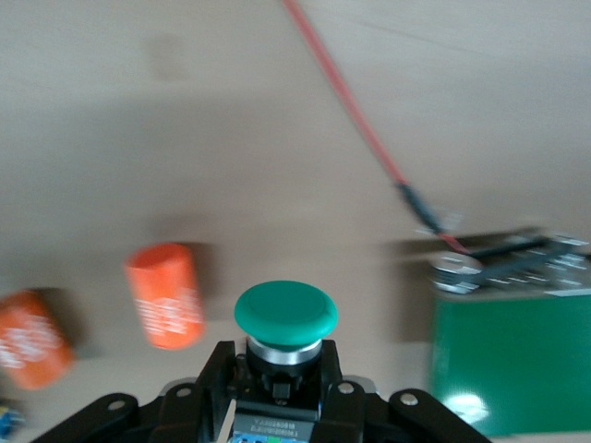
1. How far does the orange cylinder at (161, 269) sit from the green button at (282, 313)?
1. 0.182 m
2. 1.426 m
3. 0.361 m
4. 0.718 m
1.
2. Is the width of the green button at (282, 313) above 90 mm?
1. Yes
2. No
2.
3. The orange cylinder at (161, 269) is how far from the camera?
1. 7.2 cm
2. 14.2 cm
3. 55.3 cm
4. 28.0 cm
4.
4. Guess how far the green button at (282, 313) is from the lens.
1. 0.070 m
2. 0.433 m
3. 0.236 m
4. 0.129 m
4.
